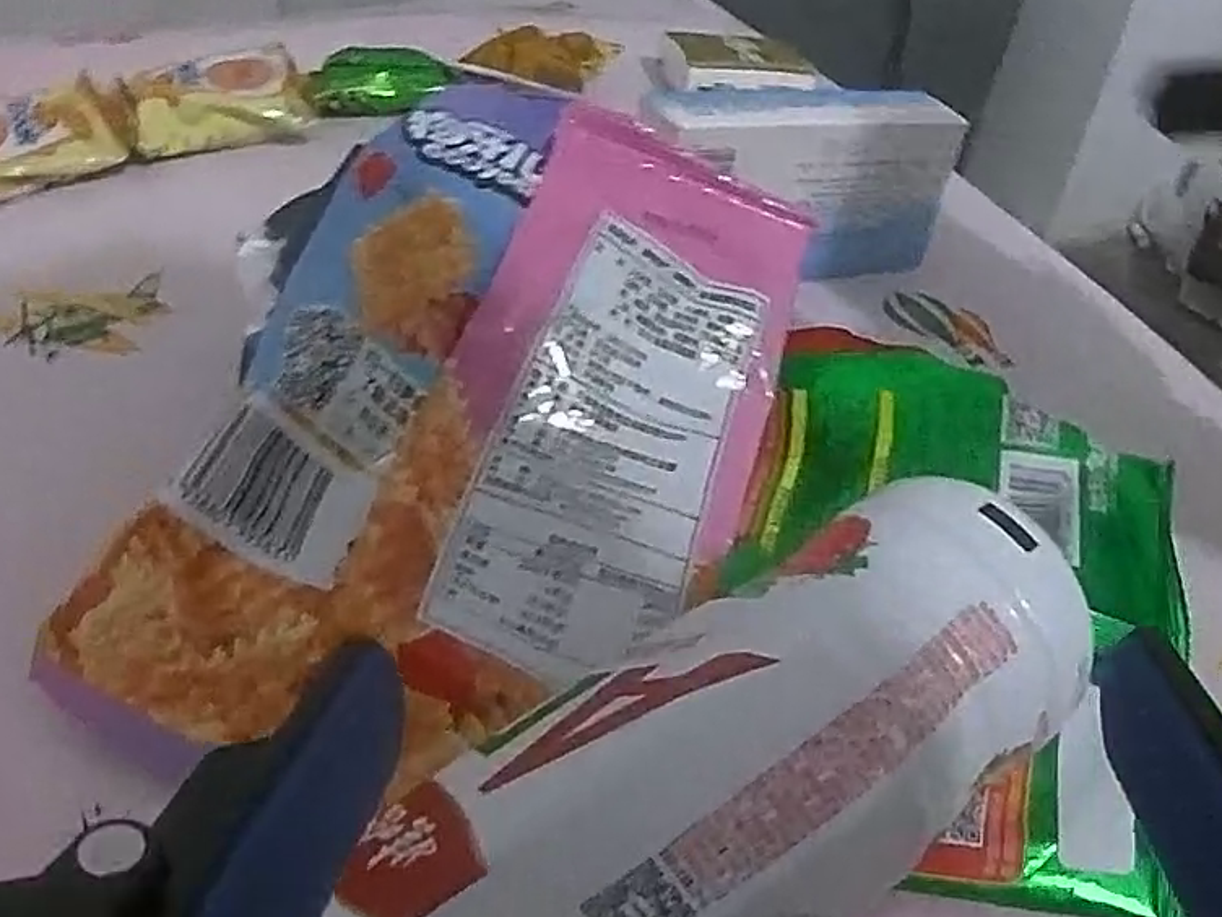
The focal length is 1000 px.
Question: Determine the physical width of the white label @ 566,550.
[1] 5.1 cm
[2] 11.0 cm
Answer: 1

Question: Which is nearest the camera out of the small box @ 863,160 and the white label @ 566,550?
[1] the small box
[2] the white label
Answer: 2

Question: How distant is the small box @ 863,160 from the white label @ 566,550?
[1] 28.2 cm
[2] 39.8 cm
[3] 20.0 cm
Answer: 3

